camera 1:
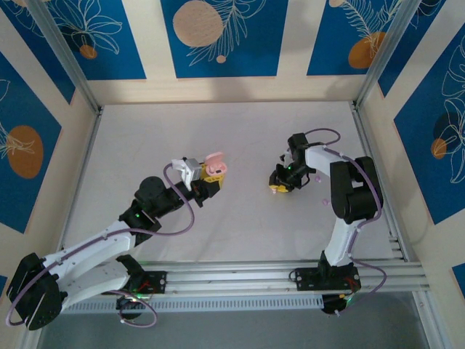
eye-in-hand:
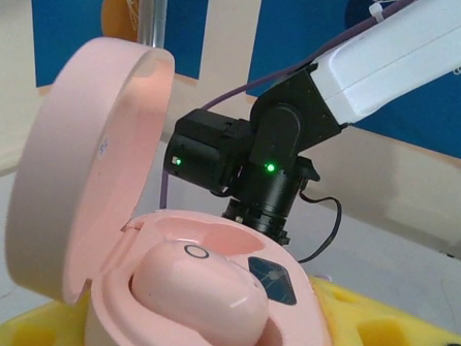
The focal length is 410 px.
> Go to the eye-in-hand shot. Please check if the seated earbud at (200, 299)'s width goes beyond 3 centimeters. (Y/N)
N
